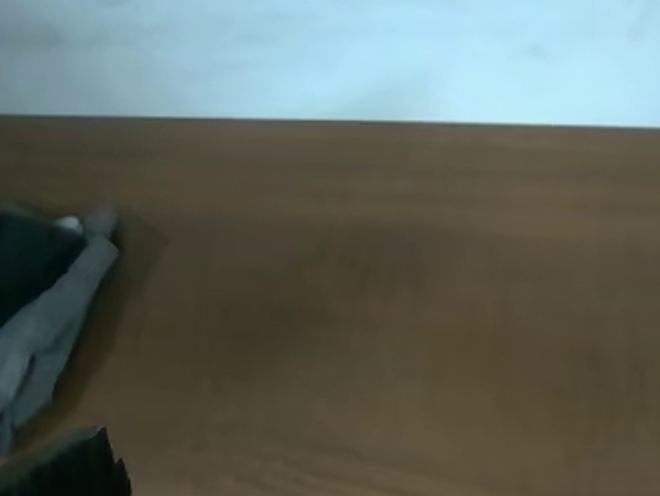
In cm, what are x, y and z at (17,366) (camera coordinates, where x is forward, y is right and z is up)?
(61.7, -27.1, -10.3)

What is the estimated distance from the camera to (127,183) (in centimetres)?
80.9

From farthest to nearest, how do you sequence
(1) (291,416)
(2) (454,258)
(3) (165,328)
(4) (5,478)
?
(3) (165,328) > (2) (454,258) > (1) (291,416) > (4) (5,478)

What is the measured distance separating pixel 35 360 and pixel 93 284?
0.092m

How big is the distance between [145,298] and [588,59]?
49.8 centimetres

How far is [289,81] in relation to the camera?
74.4cm

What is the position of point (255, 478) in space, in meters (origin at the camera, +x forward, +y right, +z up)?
(0.539, -0.056, -0.184)

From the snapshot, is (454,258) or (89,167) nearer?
(454,258)

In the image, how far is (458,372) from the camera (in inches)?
21.20

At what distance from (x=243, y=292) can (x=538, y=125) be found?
354 mm

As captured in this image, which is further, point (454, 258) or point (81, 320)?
point (81, 320)

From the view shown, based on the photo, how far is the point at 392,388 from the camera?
54.8 cm

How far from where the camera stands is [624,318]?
520mm

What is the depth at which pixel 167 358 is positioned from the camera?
0.637 metres

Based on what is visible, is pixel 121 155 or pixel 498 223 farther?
pixel 121 155

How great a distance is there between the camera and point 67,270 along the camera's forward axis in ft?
2.242

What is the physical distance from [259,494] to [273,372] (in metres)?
0.105

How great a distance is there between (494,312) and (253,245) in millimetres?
263

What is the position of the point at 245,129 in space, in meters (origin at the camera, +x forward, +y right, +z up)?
(0.808, -0.099, 0.145)

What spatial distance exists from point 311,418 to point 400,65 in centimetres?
36.3

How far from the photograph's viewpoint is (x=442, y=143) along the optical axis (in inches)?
27.58

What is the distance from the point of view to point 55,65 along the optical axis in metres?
0.855

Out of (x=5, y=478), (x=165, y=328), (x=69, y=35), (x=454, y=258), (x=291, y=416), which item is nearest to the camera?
(x=5, y=478)
